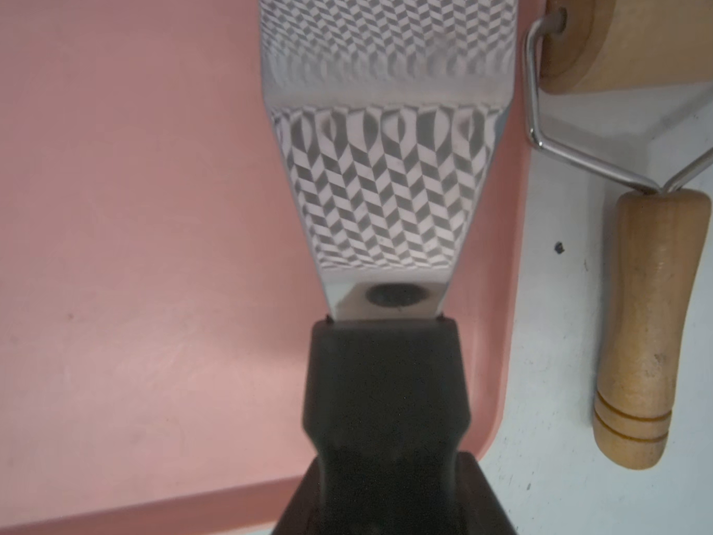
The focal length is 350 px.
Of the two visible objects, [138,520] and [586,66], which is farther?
[138,520]

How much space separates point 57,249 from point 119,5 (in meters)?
0.066

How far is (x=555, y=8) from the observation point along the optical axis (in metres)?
0.106

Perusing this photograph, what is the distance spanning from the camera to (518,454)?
16.7cm

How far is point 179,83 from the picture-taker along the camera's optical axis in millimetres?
101

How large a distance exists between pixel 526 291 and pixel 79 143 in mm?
162

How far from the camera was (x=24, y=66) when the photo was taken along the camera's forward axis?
0.306 ft

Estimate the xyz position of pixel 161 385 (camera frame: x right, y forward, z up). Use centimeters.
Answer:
(-6.7, 12.1, -3.8)

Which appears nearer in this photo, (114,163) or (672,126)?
(114,163)

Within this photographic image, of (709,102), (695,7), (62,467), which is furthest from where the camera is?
(709,102)

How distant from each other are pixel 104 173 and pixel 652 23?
0.158 m

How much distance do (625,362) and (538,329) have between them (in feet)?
0.121

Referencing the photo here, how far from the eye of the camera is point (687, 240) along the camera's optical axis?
0.125m

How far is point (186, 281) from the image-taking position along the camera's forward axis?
11.5 centimetres

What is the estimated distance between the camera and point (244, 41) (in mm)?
102

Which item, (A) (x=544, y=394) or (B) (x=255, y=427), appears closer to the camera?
(B) (x=255, y=427)

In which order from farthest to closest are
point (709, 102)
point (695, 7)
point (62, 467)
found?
point (709, 102)
point (62, 467)
point (695, 7)

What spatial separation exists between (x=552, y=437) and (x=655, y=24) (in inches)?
6.25

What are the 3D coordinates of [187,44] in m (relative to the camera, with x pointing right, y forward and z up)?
(-0.048, 0.099, 0.059)

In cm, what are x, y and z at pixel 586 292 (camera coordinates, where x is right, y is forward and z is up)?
(10.2, 15.3, -1.0)

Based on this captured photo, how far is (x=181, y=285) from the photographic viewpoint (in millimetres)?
115

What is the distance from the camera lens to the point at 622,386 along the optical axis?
0.486 feet

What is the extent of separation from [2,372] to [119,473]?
48mm
